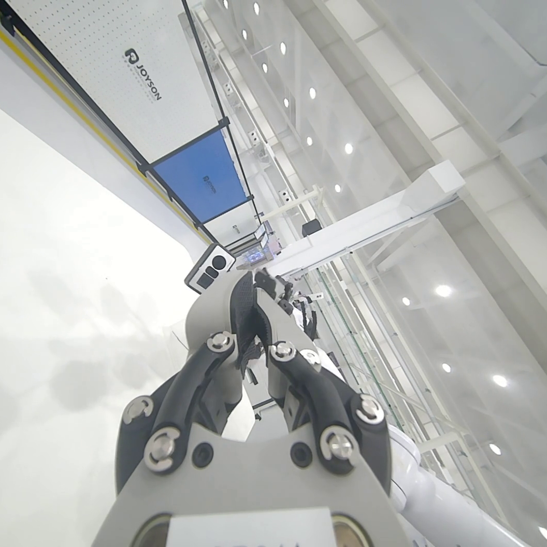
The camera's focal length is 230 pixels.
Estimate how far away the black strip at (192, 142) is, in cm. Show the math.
Actual size ~ 89.9 cm
Edges: (155, 166), (228, 120)
Size in the image = sqrt((228 - 155)**2 + (166 - 120)**2) = 86 px
Distance = focal length * actual size / size in the image = 230 * 89.9 / 86 = 240.4 cm
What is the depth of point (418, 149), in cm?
351.7
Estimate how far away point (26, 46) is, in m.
1.459
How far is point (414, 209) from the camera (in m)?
3.422
